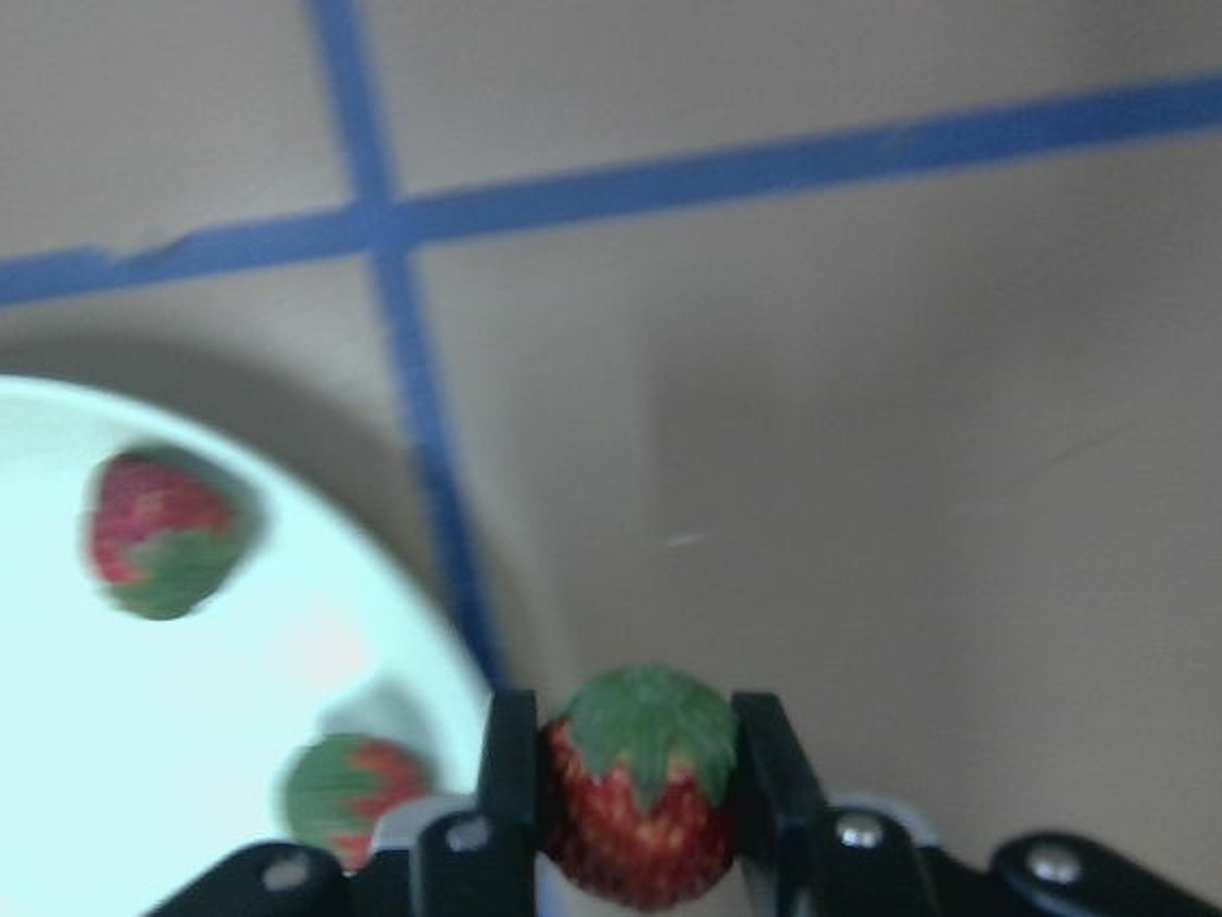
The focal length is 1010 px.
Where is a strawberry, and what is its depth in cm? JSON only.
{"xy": [641, 745], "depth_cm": 13.5}
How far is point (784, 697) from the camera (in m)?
0.219
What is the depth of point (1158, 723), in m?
0.208
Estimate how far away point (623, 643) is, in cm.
22.0
